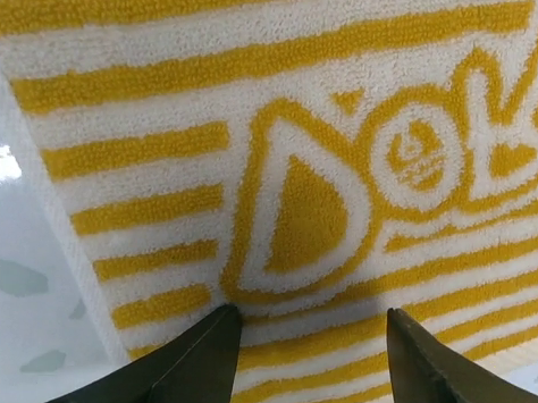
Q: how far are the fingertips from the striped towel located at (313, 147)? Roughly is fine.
55 mm
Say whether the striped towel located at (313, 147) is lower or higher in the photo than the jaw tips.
higher
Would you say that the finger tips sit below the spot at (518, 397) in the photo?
no
